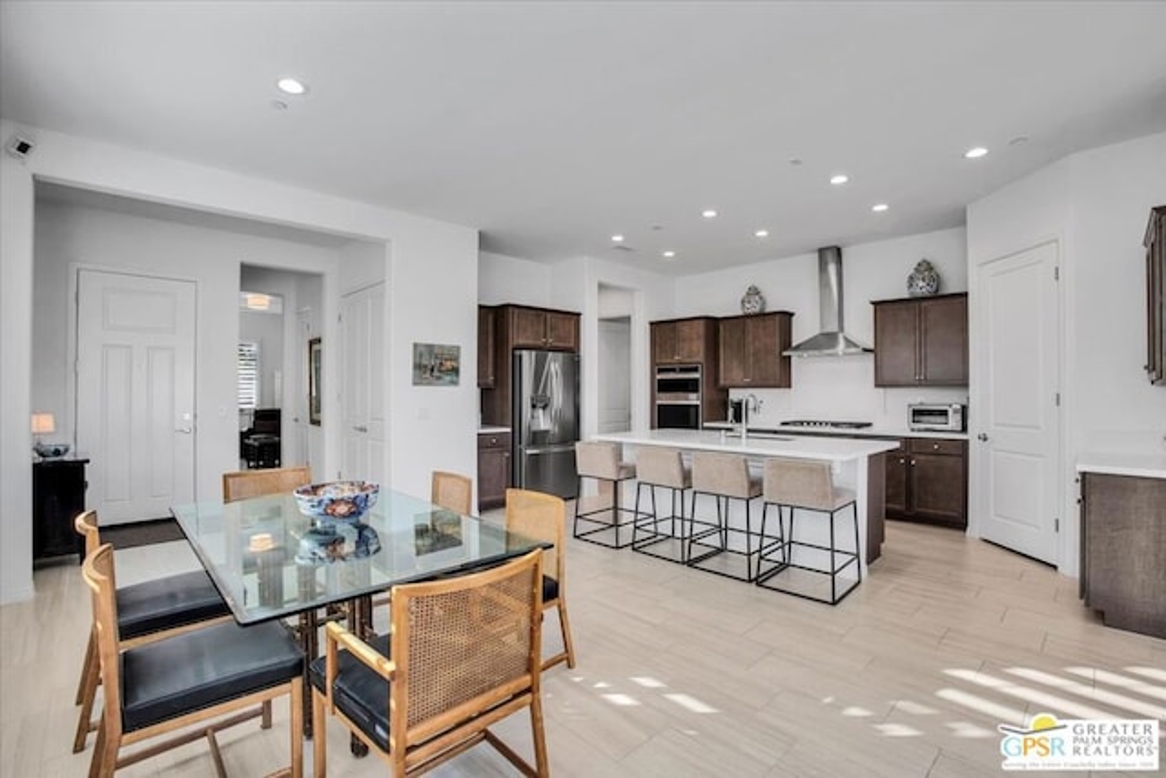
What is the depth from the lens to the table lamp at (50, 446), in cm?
419.5
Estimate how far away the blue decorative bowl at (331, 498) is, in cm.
224.4
